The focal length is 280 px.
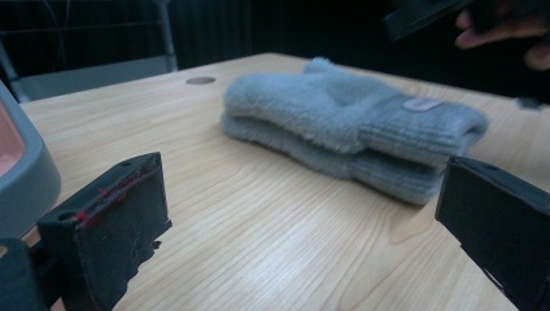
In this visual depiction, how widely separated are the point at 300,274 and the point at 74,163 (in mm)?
223

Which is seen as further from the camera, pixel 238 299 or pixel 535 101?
pixel 535 101

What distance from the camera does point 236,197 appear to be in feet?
0.686

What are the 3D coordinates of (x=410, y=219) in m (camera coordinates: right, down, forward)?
(0.091, 0.043, 0.188)

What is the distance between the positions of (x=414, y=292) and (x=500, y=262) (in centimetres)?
8.4

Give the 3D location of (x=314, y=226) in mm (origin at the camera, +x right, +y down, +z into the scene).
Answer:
(26, 46, 184)

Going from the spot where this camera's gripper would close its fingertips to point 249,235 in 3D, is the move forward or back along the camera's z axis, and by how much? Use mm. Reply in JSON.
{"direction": "forward", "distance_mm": 63}

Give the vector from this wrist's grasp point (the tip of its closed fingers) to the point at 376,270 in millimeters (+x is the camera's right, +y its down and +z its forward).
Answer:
(46, 55, 40)

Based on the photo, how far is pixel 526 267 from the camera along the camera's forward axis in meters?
0.065

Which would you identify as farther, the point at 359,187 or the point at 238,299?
the point at 359,187

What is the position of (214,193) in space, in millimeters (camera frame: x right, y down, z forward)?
(-46, 29, 213)

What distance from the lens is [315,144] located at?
0.232m

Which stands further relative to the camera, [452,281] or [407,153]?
[407,153]

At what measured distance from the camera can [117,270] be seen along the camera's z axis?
0.065 meters

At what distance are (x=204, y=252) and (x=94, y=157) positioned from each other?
0.548 ft

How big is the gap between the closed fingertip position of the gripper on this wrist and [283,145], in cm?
14.0

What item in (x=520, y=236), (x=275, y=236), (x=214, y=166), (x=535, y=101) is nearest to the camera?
(x=520, y=236)

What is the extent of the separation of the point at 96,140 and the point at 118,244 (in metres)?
0.270

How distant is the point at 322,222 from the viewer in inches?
7.35

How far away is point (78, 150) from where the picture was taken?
0.883 ft

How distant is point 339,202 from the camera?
20.4 cm

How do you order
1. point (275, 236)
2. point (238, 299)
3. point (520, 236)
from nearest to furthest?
point (520, 236) < point (238, 299) < point (275, 236)

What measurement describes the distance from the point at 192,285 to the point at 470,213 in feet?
0.425

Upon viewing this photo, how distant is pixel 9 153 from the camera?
0.811 feet

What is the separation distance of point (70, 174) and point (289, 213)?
18.9cm

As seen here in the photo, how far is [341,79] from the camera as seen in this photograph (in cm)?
23.2

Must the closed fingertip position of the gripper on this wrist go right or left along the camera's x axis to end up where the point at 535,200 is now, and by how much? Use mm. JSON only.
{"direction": "right", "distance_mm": 50}
